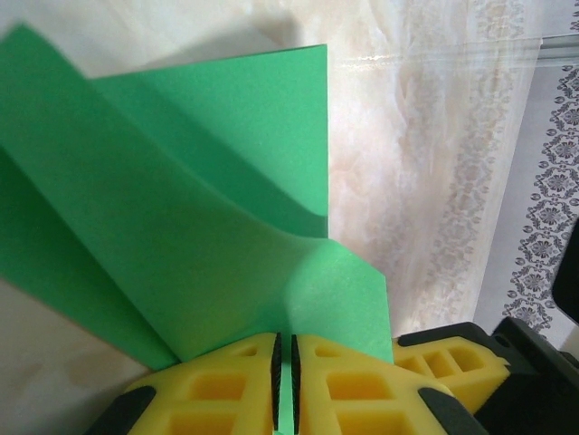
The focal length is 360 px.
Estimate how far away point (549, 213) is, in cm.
60.9
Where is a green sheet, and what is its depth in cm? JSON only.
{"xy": [172, 206], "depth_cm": 6.5}
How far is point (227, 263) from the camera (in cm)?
7.7
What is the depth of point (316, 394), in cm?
6.3
